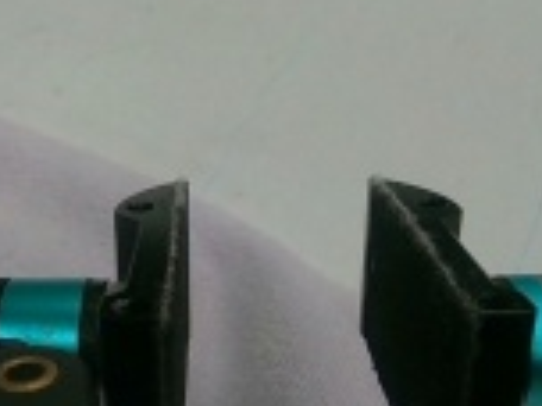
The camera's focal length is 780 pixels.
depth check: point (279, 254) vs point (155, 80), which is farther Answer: Point (155, 80)
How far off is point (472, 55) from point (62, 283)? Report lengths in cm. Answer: About 15.6cm
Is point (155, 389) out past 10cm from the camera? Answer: No
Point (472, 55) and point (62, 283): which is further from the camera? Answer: Point (472, 55)
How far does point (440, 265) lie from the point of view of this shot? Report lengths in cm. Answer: About 8.4cm
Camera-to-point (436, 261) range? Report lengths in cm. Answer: About 8.5cm
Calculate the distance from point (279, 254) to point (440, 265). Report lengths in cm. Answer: About 8.9cm
